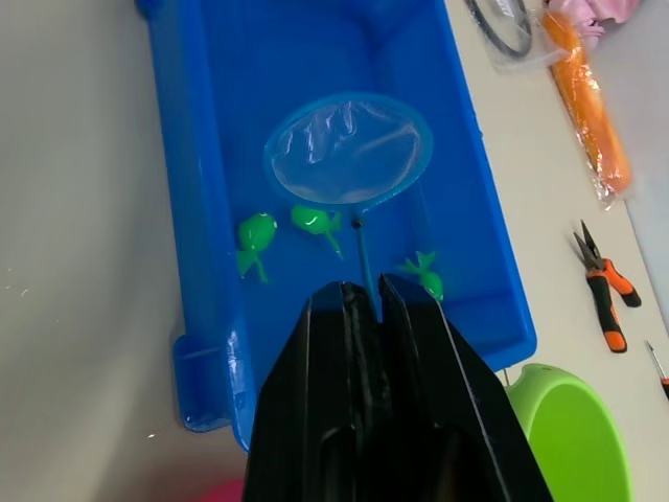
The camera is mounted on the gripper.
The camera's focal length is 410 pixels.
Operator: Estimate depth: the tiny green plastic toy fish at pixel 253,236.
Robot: 22.4 cm
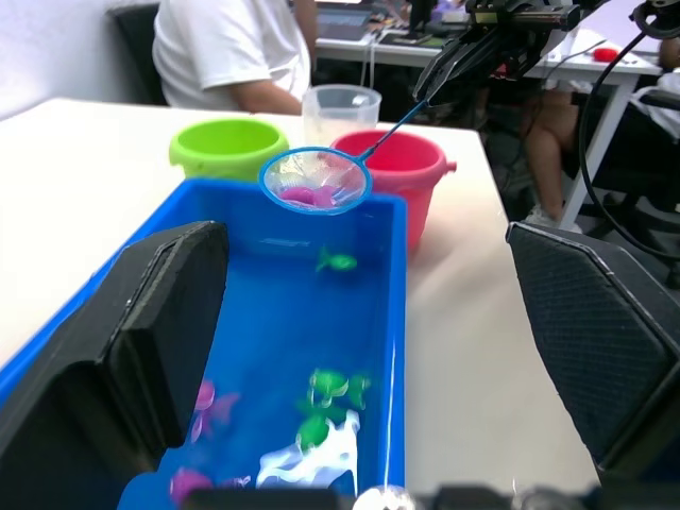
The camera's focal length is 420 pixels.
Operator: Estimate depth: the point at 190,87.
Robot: 88.2 cm
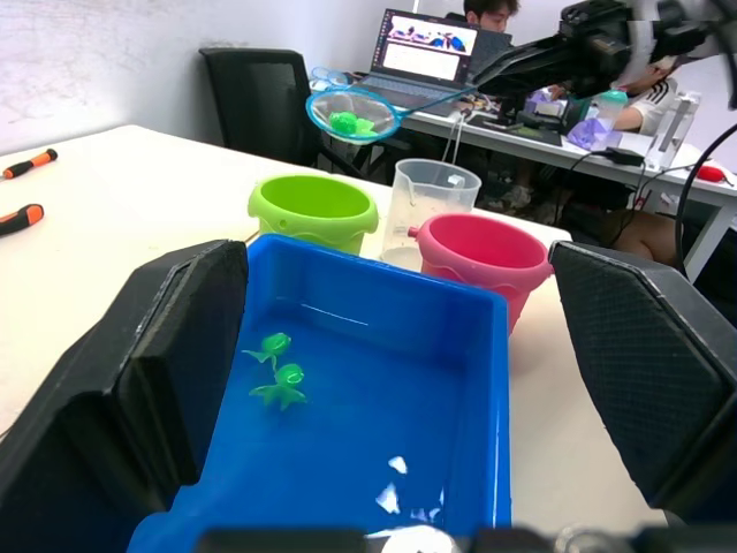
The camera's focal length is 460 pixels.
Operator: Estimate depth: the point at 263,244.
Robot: 32.9 cm
